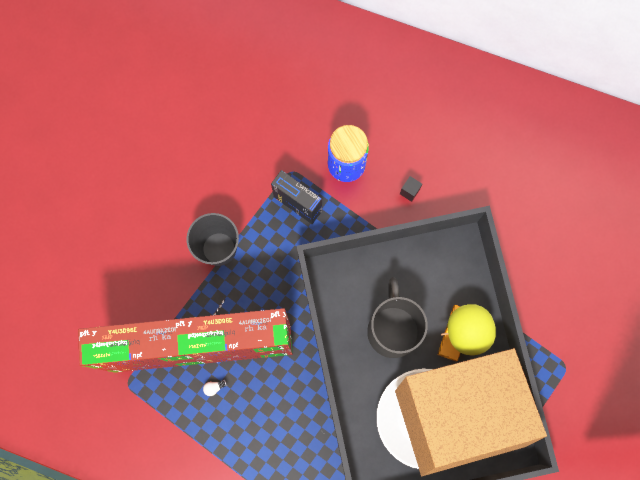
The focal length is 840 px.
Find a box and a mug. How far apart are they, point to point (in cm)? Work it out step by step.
Box: pixel (296, 197), depth ≈ 126.7 cm
Mug: pixel (397, 325), depth ≈ 130.6 cm
Gap across the image ≈ 25.2 cm
Depth gap = 130.6 - 126.7 = 3.9 cm
Straight-line distance = √(gap across the image² + depth gap²) = √(25.2² + 3.9²) = 25.5 cm
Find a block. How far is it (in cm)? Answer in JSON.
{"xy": [410, 188], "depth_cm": 132.0}
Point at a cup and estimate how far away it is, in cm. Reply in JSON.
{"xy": [213, 239], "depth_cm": 133.7}
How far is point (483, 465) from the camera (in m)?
1.27
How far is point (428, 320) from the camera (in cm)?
131.1
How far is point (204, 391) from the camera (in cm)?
127.7
